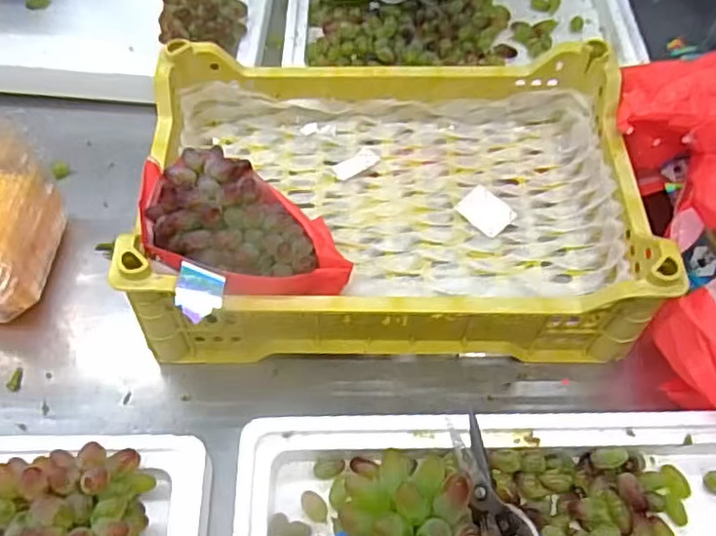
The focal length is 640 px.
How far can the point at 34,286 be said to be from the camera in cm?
60.3

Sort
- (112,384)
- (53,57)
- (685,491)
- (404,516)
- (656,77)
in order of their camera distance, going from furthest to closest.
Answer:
(53,57) → (656,77) → (112,384) → (685,491) → (404,516)

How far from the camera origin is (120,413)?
566mm

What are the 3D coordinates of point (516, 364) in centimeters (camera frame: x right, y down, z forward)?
(15.0, 9.3, 60.7)

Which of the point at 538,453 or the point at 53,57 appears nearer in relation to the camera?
the point at 538,453

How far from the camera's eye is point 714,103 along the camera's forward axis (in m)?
0.625

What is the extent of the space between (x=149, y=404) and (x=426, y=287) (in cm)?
27.2

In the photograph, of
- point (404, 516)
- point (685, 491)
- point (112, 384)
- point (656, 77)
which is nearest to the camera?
point (404, 516)

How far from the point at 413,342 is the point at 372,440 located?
109 millimetres

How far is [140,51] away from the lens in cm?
82.9

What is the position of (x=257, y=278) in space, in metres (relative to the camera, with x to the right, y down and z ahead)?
(-0.082, 0.009, 0.520)

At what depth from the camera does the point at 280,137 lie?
2.302 ft

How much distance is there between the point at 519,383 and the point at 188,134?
1.374 feet

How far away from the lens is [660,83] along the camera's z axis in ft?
2.083

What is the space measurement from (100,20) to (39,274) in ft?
1.348

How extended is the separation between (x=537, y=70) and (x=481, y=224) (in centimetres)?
18.3

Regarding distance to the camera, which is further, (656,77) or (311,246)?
(656,77)

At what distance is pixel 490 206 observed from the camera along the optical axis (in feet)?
2.110

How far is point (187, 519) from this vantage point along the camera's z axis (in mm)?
476

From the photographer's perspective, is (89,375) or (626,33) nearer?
(89,375)

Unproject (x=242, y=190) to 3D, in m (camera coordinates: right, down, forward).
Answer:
(-0.098, -0.065, 0.545)

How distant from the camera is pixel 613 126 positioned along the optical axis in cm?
64.4

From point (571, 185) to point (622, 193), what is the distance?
0.241ft
